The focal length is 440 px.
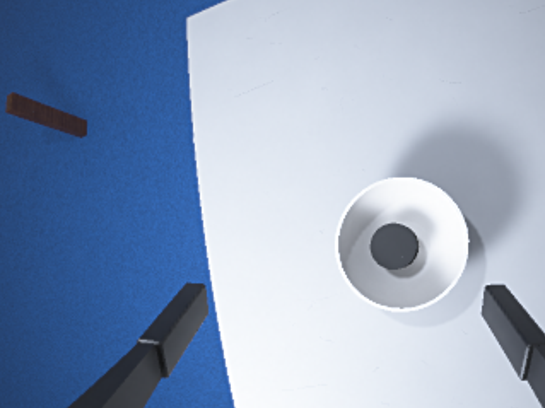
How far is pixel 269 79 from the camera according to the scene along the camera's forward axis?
527mm

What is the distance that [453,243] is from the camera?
398 millimetres

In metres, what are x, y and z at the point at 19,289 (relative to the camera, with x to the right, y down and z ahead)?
(-1.417, 0.491, 2.135)

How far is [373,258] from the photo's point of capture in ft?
1.45

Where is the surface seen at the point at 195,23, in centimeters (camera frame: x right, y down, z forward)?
(-11.8, -26.0, 59.2)

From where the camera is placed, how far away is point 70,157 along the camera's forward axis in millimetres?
2036

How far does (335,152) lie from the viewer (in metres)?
0.48

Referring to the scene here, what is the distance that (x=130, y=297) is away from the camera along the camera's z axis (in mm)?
1769

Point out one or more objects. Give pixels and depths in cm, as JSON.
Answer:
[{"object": "cap", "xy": [393, 246], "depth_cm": 41.4}, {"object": "bowl", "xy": [429, 229], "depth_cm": 42.3}]

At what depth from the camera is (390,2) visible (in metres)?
0.47

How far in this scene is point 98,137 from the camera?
1.96 metres
